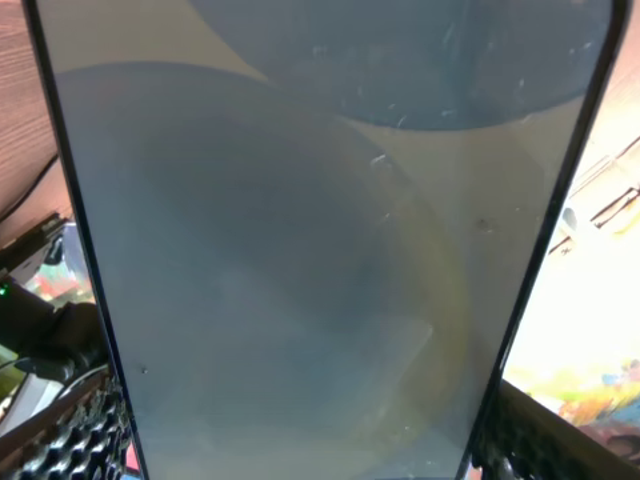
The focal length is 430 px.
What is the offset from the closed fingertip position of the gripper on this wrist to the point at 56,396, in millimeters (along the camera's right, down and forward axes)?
(-297, 145, 389)

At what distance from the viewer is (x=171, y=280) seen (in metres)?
0.073

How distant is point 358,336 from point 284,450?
3.4cm

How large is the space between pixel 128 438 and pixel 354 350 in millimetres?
52

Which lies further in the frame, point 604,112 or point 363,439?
point 604,112

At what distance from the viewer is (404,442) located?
0.290 feet

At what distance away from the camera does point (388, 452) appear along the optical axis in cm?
9.0

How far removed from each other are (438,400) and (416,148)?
0.160ft

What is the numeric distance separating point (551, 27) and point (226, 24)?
1.65 inches

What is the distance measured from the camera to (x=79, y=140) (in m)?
0.063

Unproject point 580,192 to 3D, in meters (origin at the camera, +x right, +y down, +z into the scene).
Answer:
(0.551, -0.100, 0.921)

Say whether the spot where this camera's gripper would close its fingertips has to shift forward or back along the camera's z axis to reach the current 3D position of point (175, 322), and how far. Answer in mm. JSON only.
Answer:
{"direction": "back", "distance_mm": 19}

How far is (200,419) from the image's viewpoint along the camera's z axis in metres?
0.087

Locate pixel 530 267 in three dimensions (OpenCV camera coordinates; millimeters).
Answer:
(34, 4, 70)

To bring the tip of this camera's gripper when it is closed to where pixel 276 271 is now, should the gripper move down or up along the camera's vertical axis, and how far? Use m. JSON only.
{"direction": "up", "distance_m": 0.029}

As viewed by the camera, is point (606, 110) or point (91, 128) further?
point (606, 110)

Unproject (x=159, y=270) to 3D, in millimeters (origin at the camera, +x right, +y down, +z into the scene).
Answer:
(-27, 5, 72)

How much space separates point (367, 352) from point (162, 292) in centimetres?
3.8

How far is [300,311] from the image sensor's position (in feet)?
0.247

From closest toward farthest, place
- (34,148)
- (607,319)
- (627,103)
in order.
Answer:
1. (34,148)
2. (627,103)
3. (607,319)

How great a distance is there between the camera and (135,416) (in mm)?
88

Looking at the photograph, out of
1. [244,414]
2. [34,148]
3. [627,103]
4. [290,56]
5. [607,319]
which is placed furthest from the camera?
[607,319]

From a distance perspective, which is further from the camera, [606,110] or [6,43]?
[606,110]

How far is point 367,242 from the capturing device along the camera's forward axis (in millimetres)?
69

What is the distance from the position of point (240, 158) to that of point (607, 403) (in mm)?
1522

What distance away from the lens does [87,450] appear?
2.96 inches

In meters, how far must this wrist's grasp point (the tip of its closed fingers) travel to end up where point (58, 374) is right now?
0.464
